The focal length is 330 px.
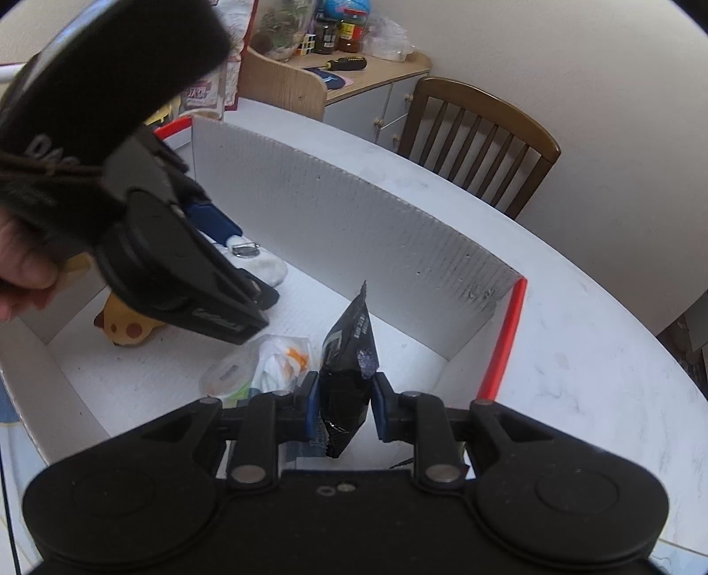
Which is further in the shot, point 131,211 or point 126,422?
point 126,422

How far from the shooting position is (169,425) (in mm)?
74

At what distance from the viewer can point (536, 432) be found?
0.07 m

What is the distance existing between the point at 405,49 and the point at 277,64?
502 millimetres

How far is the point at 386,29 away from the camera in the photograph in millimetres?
660

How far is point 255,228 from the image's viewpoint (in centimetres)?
27.4

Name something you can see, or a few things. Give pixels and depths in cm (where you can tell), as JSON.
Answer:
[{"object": "clear plastic bag", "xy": [266, 363]}, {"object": "black snack packet", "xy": [346, 375], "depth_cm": 12.4}, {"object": "yellow plush toy", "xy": [125, 325], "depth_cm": 18.3}]

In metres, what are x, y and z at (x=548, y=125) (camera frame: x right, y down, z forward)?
(0.598, -0.524, 0.734)

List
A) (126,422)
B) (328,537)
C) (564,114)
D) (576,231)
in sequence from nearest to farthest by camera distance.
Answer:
1. (328,537)
2. (126,422)
3. (564,114)
4. (576,231)

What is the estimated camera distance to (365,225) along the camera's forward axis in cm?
21.3

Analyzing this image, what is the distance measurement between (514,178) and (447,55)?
0.43m

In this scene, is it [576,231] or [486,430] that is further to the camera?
[576,231]

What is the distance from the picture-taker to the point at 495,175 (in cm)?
89.5

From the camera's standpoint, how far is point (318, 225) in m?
0.23

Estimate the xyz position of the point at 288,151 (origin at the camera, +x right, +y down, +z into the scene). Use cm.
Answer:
(-3.9, -10.2, 20.5)

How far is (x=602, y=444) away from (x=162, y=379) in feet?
1.29

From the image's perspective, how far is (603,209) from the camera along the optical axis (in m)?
0.79
